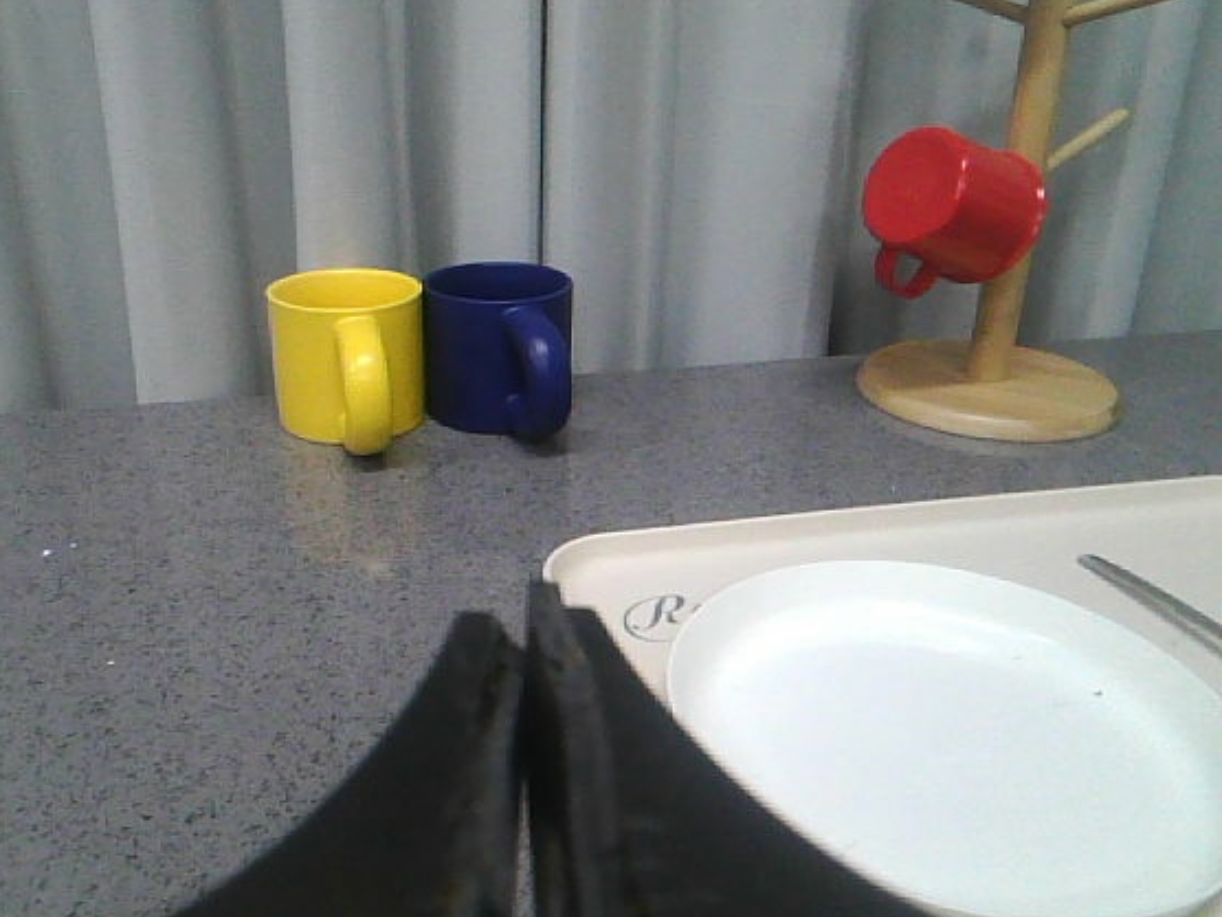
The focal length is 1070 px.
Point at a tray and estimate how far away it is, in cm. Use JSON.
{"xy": [642, 581], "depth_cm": 47.5}
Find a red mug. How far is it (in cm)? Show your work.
Location: (954, 203)
Endpoints: (940, 128), (970, 281)
Span in the image = √((970 − 940)² + (281 − 128)²) = 156 px
Physical span ≈ 8.6 cm
Depth = focal length × physical span / span in the image = 1070 × 8.6 / 156 = 59.0 cm
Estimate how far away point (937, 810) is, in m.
0.345
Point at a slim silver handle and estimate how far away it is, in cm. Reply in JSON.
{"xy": [1157, 599], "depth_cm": 45.5}
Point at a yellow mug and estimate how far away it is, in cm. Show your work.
Location: (346, 324)
Endpoints: (273, 363), (420, 359)
Span in the image = √((420 − 273)² + (363 − 359)²) = 147 px
Physical span ≈ 8.4 cm
Depth = focal length × physical span / span in the image = 1070 × 8.4 / 147 = 61.1 cm
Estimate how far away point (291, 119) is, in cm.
63.1
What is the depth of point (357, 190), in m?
0.647
